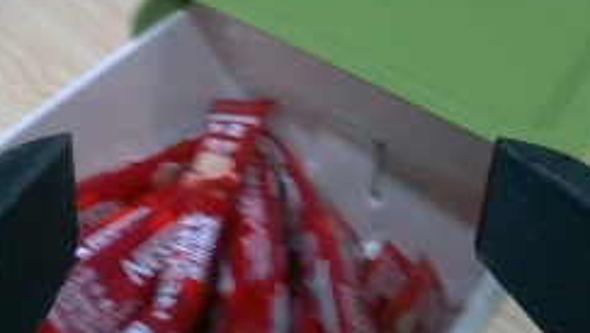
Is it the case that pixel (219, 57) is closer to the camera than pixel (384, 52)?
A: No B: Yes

A

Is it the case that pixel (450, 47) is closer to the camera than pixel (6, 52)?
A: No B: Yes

B

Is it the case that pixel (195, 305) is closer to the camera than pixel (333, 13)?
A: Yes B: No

A

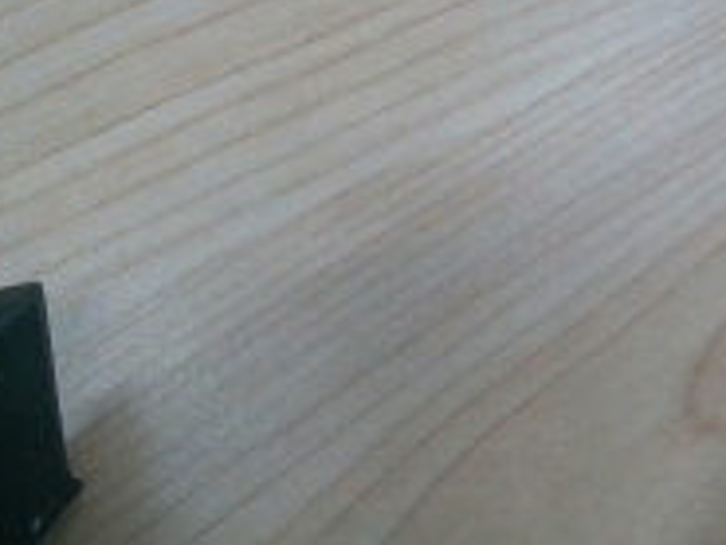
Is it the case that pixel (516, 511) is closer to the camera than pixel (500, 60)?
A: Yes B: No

A

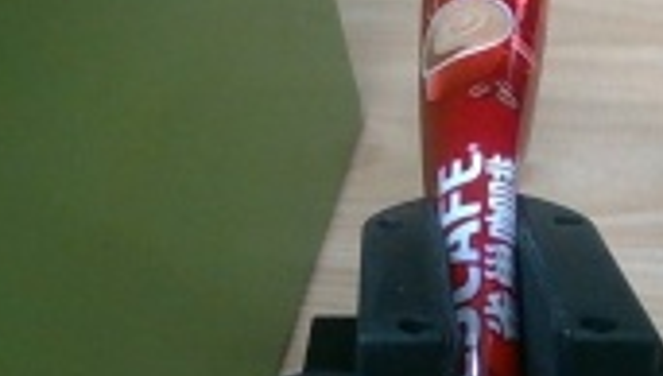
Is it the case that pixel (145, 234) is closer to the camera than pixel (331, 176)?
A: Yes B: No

A

